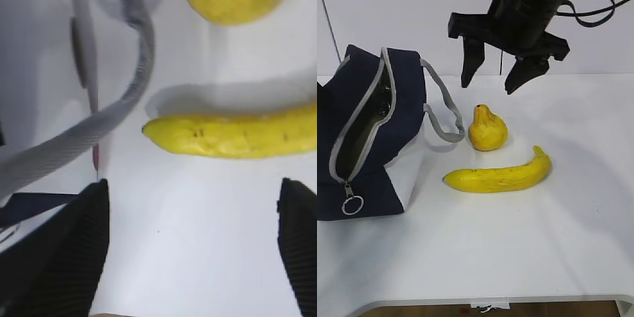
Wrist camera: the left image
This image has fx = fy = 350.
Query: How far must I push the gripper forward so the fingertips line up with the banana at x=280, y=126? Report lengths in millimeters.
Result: 145 mm
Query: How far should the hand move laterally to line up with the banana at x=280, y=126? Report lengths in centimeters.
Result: right by 7.0 cm
